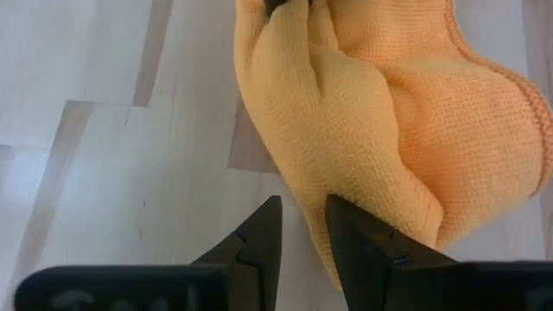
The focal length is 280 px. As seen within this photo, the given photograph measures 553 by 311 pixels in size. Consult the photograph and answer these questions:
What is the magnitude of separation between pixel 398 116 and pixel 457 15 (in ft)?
0.235

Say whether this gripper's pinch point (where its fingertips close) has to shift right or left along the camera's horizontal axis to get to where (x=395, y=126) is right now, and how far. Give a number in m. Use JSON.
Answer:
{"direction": "right", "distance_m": 0.034}

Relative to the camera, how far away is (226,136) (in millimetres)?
127

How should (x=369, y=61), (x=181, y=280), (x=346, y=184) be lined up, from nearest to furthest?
(x=181, y=280)
(x=346, y=184)
(x=369, y=61)

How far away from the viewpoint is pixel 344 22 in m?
0.127

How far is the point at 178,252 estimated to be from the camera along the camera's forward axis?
4.58 inches

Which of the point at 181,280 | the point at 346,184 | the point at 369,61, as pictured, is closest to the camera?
the point at 181,280

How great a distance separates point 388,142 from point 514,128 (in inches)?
1.92

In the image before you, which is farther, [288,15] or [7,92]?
[7,92]

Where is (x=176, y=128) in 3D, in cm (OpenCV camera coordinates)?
(-4.7, -1.3, 12.9)

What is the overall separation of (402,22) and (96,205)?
0.161 m

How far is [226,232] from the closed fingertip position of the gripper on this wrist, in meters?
0.036

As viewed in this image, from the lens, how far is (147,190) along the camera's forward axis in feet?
0.404

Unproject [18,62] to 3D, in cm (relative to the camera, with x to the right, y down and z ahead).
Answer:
(-13.2, -4.8, 14.2)

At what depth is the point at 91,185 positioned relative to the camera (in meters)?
0.125

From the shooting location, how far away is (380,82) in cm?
10.8

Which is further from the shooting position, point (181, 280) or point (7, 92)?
point (7, 92)

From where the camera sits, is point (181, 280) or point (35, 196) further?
point (35, 196)

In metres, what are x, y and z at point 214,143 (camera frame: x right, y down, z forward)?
(-0.028, -0.006, 0.126)

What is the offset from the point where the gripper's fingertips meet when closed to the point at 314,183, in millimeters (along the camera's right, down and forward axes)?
(3, -8, -2)

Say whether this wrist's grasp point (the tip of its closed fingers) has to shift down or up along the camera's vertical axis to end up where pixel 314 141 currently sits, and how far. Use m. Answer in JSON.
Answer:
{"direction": "up", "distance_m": 0.024}

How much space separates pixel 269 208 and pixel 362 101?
5.2 centimetres

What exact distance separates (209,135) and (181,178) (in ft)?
0.075

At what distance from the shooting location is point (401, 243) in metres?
0.066

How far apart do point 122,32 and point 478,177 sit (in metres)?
0.175

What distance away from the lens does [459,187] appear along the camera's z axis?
105 mm

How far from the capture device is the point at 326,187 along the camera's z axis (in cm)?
10.6
